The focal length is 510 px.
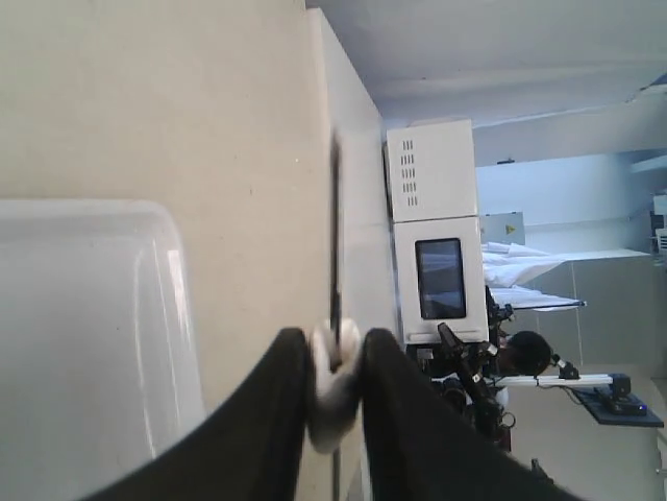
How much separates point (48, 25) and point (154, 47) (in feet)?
0.295

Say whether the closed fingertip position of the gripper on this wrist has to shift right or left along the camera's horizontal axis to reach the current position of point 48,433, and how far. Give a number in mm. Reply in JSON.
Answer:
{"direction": "left", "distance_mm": 109}

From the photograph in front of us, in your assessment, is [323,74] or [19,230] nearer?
[19,230]

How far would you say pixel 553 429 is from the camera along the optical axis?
376.2 cm

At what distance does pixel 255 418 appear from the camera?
0.258ft

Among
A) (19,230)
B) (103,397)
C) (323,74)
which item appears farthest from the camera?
(323,74)

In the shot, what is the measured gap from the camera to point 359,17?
3.586ft

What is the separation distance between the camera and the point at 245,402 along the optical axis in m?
0.083

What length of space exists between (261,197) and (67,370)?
27.3 cm

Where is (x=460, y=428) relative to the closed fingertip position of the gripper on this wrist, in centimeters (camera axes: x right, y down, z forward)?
(1.7, -0.2, -4.3)

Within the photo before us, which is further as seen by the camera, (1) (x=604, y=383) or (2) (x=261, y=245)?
(1) (x=604, y=383)

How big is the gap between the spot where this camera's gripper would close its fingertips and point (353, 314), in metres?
0.712

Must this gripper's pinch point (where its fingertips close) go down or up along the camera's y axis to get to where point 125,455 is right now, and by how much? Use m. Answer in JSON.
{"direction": "down", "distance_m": 0.073}

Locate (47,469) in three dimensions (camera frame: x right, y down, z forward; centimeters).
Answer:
(-10.7, 9.1, 19.4)

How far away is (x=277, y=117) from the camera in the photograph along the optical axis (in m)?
0.541

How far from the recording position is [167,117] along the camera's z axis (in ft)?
1.039

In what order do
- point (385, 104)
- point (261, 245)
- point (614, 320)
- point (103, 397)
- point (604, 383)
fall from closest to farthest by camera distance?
point (103, 397) → point (261, 245) → point (604, 383) → point (385, 104) → point (614, 320)

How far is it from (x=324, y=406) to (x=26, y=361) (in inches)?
5.56

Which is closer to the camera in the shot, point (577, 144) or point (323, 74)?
point (323, 74)

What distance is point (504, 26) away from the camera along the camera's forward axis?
1233 millimetres

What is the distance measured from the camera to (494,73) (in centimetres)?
155.2

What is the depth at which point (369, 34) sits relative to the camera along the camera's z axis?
46.69 inches

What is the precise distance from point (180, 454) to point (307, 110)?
637 mm

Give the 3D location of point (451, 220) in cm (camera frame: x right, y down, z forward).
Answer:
(32.7, -1.6, 140.7)

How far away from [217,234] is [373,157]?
92.8cm

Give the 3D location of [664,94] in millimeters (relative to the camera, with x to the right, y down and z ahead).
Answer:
(2135, -848, 3331)

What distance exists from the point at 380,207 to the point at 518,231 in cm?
404.6
